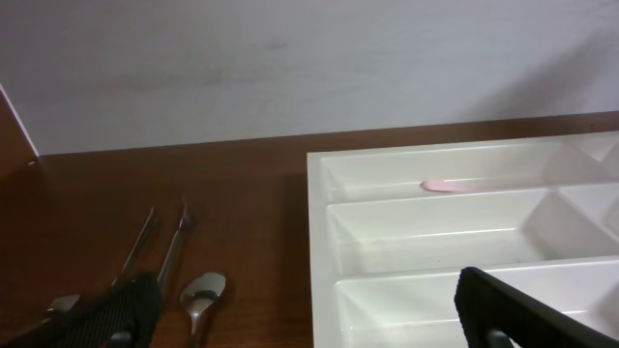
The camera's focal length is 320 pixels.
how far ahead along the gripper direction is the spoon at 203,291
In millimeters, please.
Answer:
152 millimeters
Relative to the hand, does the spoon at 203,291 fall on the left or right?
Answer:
Left
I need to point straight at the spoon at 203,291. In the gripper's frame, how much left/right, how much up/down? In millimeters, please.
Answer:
Left by 104 millimeters / down by 163 millimeters
